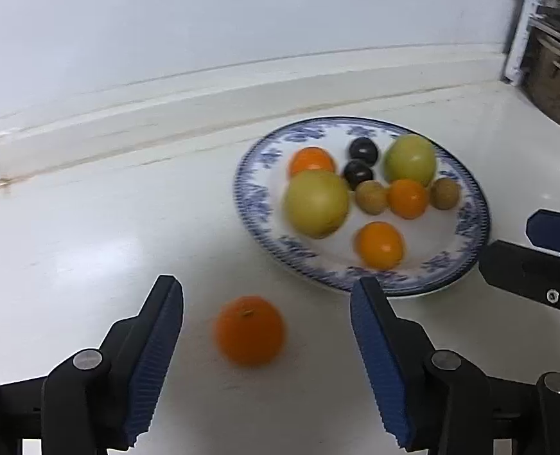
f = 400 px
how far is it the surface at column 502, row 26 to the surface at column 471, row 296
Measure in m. The distance is about 0.474 m.
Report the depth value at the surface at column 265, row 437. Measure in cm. Roughly 19.3 cm.
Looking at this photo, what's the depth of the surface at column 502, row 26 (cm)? It's roughly 48.7 cm from the lens.
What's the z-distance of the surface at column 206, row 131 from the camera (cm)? Roughly 38.4 cm from the viewpoint.
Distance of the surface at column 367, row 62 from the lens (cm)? Roughly 42.4 cm.
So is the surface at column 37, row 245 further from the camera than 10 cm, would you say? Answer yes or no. Yes.
